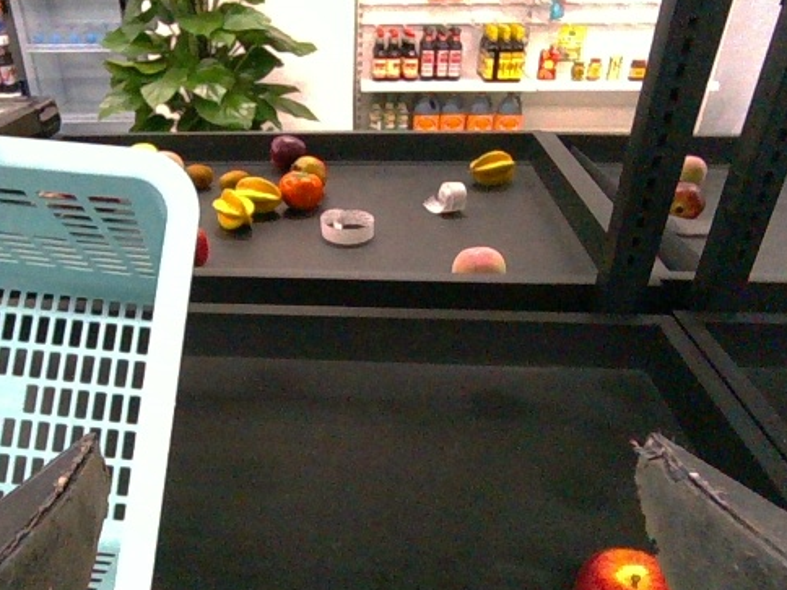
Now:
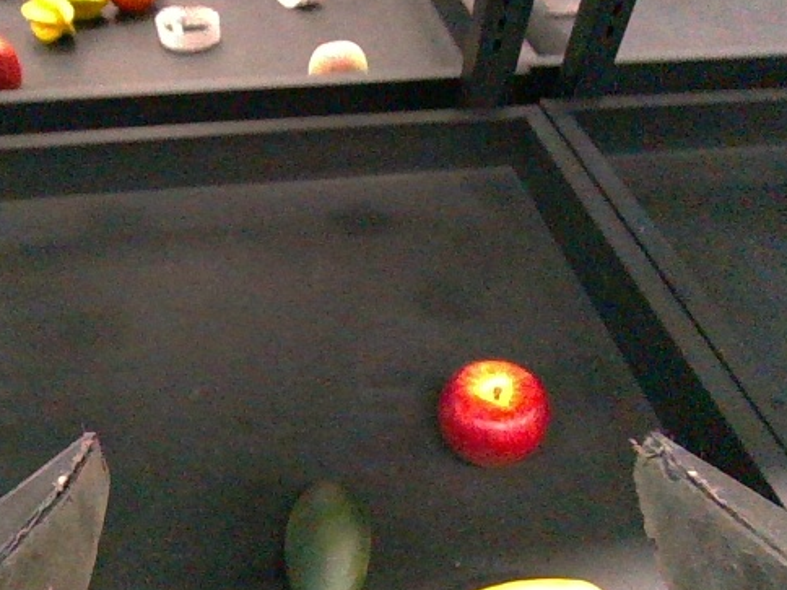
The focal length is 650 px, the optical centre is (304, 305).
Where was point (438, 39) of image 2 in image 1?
[571, 250]
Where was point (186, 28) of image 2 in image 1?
[345, 226]
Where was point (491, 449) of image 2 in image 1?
out of view
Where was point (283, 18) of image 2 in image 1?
[430, 223]
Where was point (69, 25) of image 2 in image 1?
[248, 217]
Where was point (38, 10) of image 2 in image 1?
[226, 204]
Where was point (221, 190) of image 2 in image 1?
[369, 365]
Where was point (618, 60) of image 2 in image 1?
[752, 279]
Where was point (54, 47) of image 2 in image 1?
[235, 234]
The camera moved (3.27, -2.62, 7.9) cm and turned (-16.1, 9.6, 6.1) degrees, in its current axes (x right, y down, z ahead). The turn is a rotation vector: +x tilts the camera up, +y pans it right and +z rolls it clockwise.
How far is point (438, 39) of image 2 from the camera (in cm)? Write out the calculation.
In image 1: (571, 250)
Lens distortion: small
With the camera's turn undone = (571, 250) rotated by (16.1, -9.6, -6.1) degrees = (447, 41)
Disparity in x = 447 − 438 = 9 px, too small to triangulate
Estimated depth ≈ 100.2 cm
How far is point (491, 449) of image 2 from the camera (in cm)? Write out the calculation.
In image 1: out of view, so can't triangulate
Estimated depth ≈ 47.4 cm
